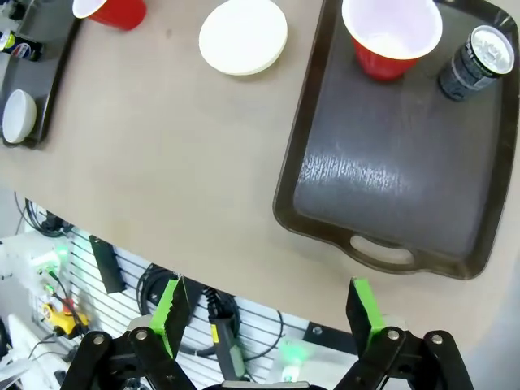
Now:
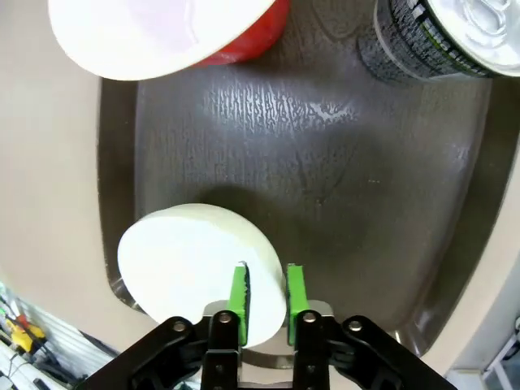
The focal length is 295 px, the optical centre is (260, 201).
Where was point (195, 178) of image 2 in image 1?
[350, 139]
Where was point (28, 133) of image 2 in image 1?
[209, 97]
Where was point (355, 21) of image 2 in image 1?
[436, 69]
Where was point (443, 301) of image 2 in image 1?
[489, 229]
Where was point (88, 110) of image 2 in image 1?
[277, 90]
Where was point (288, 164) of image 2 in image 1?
[404, 136]
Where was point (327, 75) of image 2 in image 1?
[423, 93]
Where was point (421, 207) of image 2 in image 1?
[470, 168]
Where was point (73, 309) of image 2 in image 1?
[196, 252]
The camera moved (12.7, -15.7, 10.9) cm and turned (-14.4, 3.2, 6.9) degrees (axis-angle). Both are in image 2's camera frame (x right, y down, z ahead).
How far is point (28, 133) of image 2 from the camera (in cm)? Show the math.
Same point in image 1: (209, 97)
Lens distortion: too large to triangulate
Depth: about 23.2 cm
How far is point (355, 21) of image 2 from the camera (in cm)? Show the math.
Same point in image 1: (436, 69)
Lens distortion: too large to triangulate
Depth: about 16.0 cm
